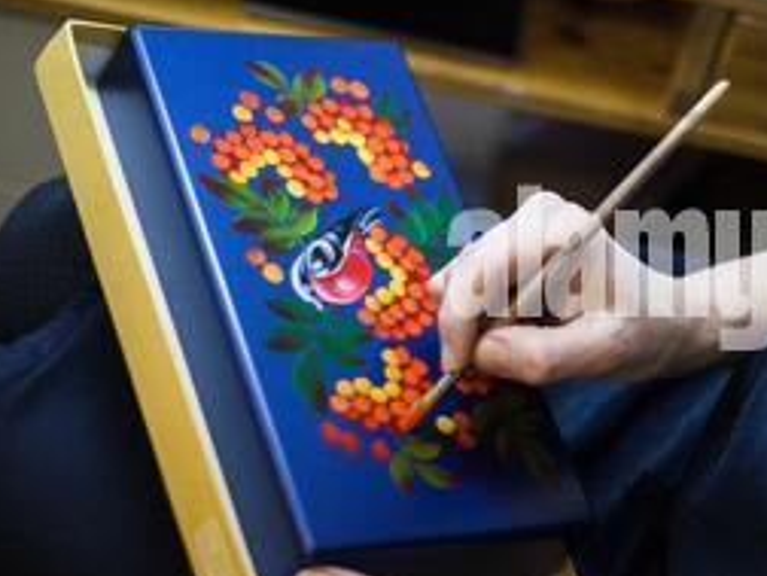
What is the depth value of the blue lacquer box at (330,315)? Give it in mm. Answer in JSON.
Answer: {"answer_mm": 845}
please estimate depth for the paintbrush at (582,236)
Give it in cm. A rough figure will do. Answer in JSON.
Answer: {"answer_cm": 83}
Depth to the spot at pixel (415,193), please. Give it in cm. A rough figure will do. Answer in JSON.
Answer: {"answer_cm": 91}
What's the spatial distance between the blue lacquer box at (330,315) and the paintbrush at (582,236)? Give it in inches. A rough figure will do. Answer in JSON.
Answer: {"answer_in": 4}
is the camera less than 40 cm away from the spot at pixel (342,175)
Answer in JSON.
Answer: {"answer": false}
